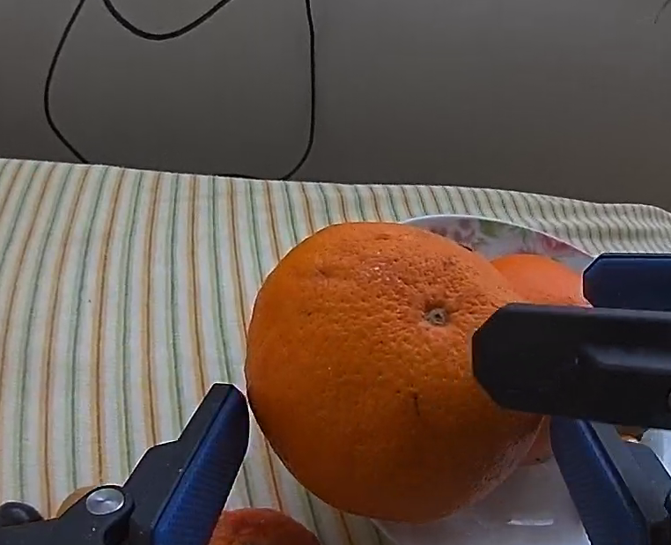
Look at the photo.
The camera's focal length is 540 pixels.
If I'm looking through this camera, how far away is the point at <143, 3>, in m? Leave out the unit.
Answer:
0.372
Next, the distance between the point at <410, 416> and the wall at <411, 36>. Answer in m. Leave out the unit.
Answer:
0.416
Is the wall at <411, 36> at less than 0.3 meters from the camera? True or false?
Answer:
False
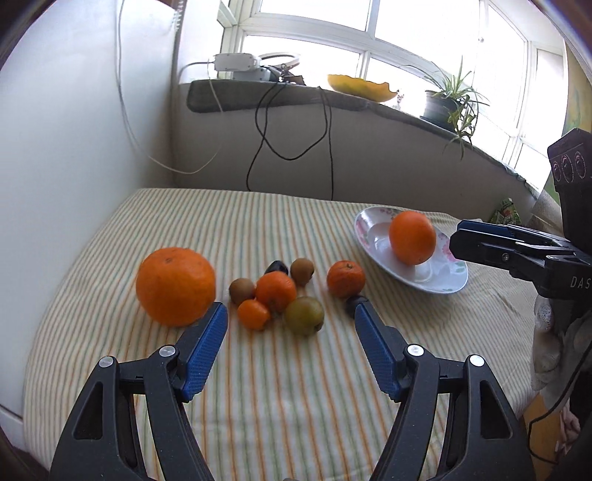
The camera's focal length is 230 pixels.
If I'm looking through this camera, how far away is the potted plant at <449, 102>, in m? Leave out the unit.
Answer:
0.421
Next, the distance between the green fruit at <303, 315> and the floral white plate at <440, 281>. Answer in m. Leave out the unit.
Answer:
0.197
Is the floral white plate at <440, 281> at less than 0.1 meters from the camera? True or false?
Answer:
False
